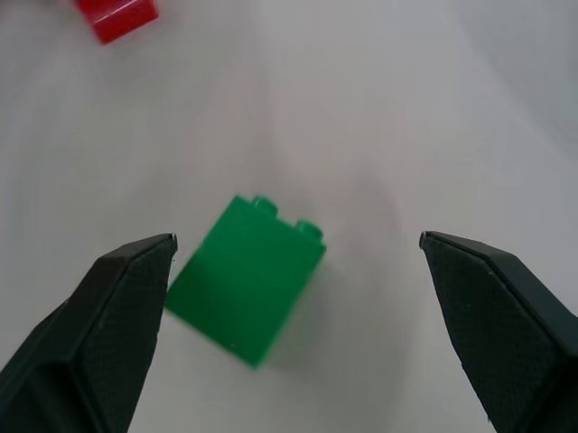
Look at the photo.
Q: Distance of the green block @ (246,280) from the lens?
A: Depth: 100 millimetres.
Q: Depth estimate for pixel (252,221), please.
A: 106 millimetres, roughly.
Q: Of pixel (95,415) and pixel (91,51), which sits deeper in the scene?
A: Pixel (91,51) is more distant.
Q: Is pixel (125,261) less than 40 millimetres out from the lens? (Y/N)
A: N.
Q: i need the depth for pixel (444,292)
A: 90 millimetres, roughly.
Q: Find the depth of pixel (262,121).
A: 151 millimetres from the camera.
